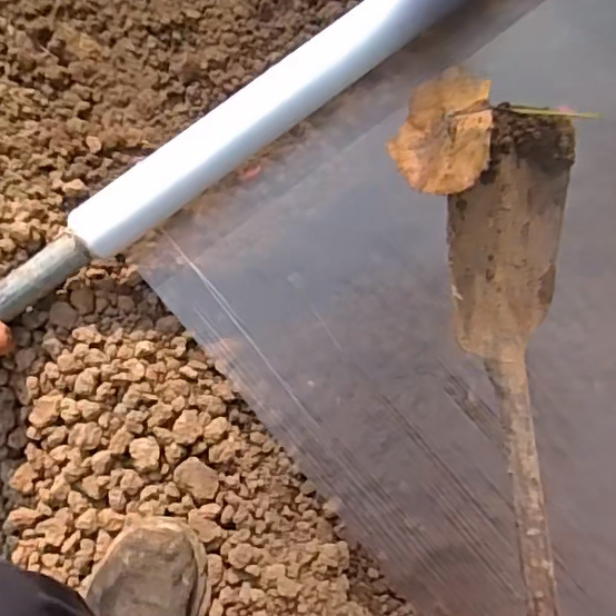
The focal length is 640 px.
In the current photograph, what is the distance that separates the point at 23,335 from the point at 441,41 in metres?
0.513

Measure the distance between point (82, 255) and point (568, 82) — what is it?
506 millimetres

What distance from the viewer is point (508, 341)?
365mm

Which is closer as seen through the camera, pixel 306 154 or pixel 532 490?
pixel 532 490

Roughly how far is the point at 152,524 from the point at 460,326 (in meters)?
0.339

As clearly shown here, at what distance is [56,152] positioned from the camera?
66.2cm

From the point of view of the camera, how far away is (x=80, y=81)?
27.64 inches

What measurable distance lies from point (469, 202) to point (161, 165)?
12.46 inches

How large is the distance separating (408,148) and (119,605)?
17.31 inches

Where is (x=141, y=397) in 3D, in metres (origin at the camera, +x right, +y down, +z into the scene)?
(-0.152, 0.082, 0.583)

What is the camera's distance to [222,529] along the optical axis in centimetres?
57.4

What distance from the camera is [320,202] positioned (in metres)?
0.687

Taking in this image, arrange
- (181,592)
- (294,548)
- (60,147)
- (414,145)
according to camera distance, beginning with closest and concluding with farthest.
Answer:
1. (414,145)
2. (181,592)
3. (294,548)
4. (60,147)

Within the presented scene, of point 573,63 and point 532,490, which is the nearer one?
point 532,490

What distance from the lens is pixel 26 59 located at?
696 mm

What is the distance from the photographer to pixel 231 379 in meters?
0.619

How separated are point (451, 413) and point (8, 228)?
471 mm

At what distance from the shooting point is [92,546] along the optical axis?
58.3 cm

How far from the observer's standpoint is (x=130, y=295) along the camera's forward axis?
0.625 m

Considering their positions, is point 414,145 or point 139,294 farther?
point 139,294

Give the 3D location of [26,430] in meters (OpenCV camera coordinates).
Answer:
(-0.263, 0.115, 0.594)

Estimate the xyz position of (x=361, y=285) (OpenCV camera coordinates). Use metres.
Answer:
(0.057, -0.024, 0.668)

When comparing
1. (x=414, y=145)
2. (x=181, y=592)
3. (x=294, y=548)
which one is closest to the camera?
(x=414, y=145)
